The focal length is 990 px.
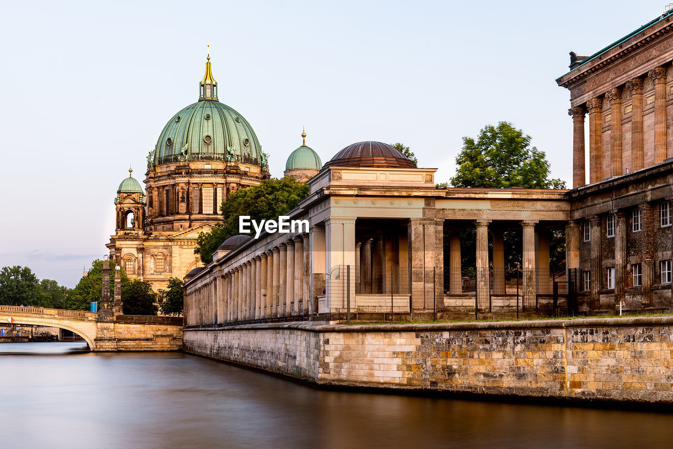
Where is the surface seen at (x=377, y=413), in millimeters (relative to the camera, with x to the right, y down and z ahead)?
(1198, 5507, 28743)

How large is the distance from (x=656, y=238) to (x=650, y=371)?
1373cm

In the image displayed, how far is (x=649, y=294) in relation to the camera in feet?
131

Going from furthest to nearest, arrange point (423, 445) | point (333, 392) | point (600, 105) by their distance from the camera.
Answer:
point (600, 105)
point (333, 392)
point (423, 445)

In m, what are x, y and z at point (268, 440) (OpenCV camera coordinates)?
(-1.70, 5.39, 24.55)

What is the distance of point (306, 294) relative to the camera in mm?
48021

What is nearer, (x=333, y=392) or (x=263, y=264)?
(x=333, y=392)

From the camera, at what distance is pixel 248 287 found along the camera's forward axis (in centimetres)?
6795

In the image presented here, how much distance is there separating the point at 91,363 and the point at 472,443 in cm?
5275

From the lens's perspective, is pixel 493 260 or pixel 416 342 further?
pixel 493 260

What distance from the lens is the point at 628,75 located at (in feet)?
172

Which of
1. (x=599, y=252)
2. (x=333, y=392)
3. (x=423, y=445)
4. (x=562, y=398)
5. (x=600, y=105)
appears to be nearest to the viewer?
(x=423, y=445)

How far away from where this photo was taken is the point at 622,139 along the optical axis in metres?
53.1

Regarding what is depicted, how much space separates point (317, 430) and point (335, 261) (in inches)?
633

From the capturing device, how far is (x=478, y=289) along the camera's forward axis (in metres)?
44.7

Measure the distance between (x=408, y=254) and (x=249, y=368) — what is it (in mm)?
15375

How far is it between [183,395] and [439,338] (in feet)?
38.1

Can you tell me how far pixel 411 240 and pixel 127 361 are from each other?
36.9m

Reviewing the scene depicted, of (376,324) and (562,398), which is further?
(376,324)

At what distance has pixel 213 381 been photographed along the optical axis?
47.0 metres

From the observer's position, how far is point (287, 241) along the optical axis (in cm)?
5164

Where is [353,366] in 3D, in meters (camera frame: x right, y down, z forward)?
(0.63, 5.15, 35.82)

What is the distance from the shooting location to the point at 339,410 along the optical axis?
29.9 meters
